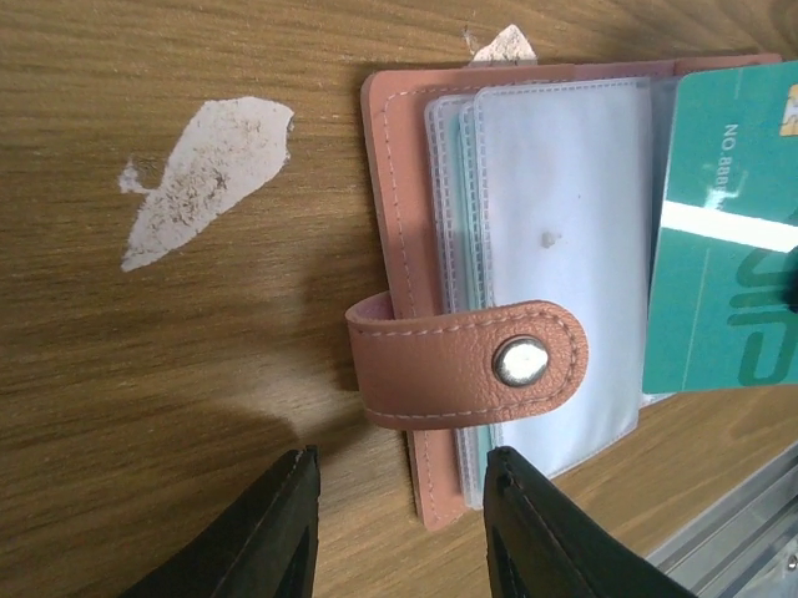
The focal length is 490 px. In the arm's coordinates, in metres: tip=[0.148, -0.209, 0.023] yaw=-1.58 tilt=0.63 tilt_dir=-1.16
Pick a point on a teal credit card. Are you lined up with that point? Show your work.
Teal credit card: pixel (721, 320)
Going straight down, the gripper lands at: (362, 448)
Offset right in the picture ≈ 0.093 m
Offset up in the picture ≈ 0.021 m
Picture right, in the arm's axes = (cos(yaw), sin(yaw)) = (cos(-1.58), sin(-1.58)) = (-0.009, -1.000)
Picture up, in the arm's axes = (-sin(yaw), cos(yaw)) = (1.000, -0.009)
Move = offset right · picture right + offset up · picture up = 0.093 · (-0.009, -1.000) + 0.021 · (1.000, -0.009) = (0.020, -0.093) m
Goal = tip + move = (0.148, -0.209) + (0.020, -0.093) = (0.168, -0.302) m
Distance to move = √(0.020² + (-0.093)²) = 0.095 m
Lined up (within 0.02 m)? 0.095 ≥ 0.02, so no
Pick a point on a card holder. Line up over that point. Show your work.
Card holder: pixel (428, 380)
Going straight down, the gripper lands at: (362, 448)
Offset right in the picture ≈ 0.001 m
Offset up in the picture ≈ 0.023 m
Picture right, in the arm's axes = (cos(yaw), sin(yaw)) = (cos(-1.58), sin(-1.58)) = (-0.009, -1.000)
Picture up, in the arm's axes = (-sin(yaw), cos(yaw)) = (1.000, -0.009)
Move = offset right · picture right + offset up · picture up = 0.001 · (-0.009, -1.000) + 0.023 · (1.000, -0.009) = (0.023, -0.001) m
Goal = tip + move = (0.148, -0.209) + (0.023, -0.001) = (0.171, -0.210) m
Distance to move = √(0.023² + (-0.001)²) = 0.023 m
Lined up to begin with (within 0.02 m)? 0.023 ≥ 0.02, so no
